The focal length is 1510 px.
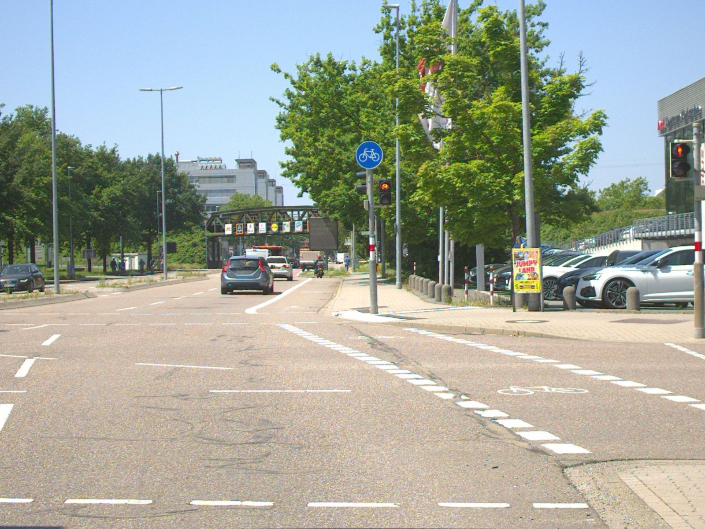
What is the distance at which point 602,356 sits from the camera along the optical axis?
63.6 feet

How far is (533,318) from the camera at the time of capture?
89.9 ft

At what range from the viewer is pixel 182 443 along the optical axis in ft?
37.4

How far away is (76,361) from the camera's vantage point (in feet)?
62.8

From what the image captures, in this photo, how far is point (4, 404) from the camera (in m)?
14.0

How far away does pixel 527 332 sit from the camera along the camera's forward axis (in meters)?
24.7

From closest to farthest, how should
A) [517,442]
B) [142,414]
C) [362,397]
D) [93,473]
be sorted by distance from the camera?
[93,473] → [517,442] → [142,414] → [362,397]

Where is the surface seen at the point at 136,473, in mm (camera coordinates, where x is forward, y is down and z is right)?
(9876, 1352, -1408)

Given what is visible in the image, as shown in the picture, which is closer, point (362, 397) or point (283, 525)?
point (283, 525)

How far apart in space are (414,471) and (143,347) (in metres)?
12.6

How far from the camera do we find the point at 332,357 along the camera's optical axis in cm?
1957

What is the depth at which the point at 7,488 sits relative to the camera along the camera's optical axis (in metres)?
9.19

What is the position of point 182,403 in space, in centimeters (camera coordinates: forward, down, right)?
(1400, 128, -158)

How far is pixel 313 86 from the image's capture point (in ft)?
215

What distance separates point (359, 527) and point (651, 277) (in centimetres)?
2511

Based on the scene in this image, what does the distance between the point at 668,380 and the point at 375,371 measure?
3.33 meters

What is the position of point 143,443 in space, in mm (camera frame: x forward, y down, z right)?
(11262, 1324, -1554)

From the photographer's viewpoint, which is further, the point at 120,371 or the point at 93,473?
the point at 120,371

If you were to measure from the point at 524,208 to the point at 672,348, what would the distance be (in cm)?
1365

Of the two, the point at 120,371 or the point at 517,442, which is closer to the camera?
the point at 517,442

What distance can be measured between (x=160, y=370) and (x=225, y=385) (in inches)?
77.5

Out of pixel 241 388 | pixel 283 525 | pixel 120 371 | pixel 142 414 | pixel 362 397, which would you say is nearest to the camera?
pixel 283 525

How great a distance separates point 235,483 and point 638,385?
282 inches
